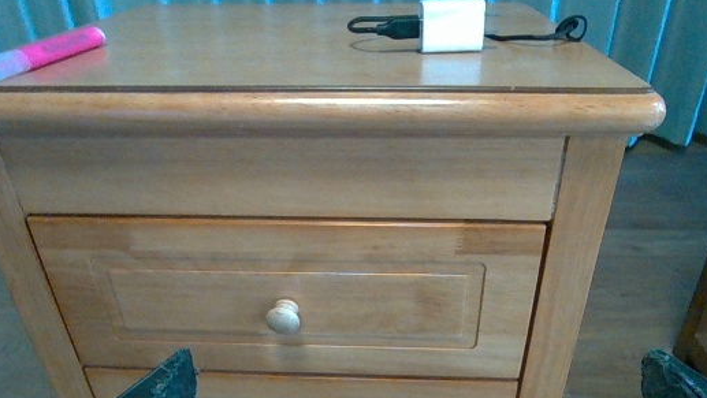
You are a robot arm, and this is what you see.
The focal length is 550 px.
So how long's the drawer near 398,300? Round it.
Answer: 0.37 m
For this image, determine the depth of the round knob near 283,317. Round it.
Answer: 0.40 m
